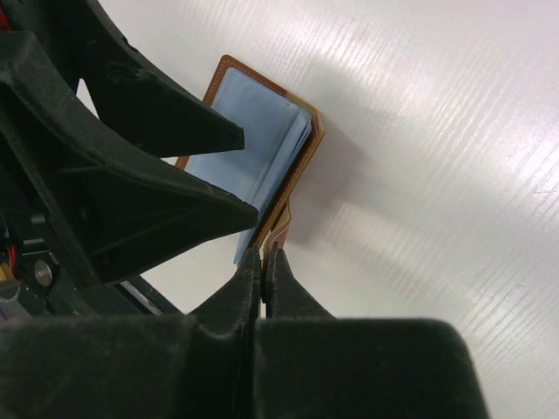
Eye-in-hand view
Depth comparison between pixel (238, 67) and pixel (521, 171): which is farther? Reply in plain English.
Pixel (238, 67), by depth.
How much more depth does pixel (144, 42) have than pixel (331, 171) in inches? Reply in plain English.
About 1.9 inches further away.
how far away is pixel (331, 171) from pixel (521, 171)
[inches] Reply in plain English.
Around 4.3 inches.
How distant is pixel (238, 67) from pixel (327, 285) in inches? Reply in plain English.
My estimate is 6.7 inches.
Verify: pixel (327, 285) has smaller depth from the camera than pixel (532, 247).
No
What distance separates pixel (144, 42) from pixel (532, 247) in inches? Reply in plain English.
They're about 12.5 inches apart.
